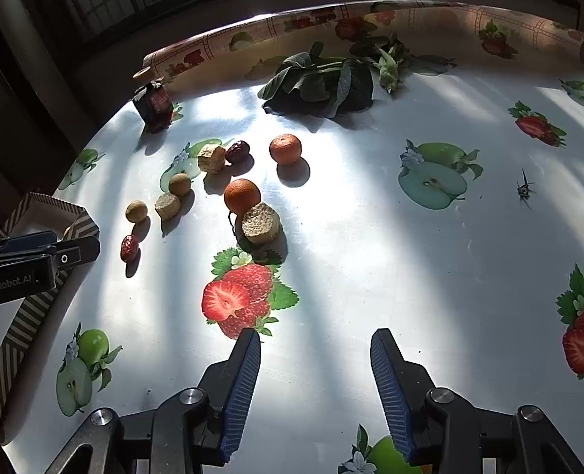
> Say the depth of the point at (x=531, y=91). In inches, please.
Its depth is about 12.1 inches.
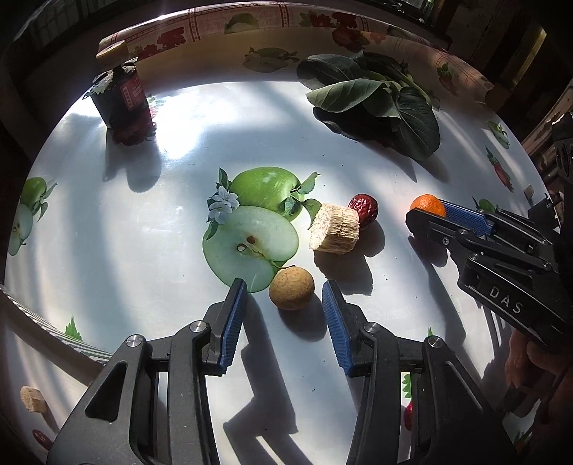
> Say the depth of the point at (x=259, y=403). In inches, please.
Its depth is about 4.0 inches.
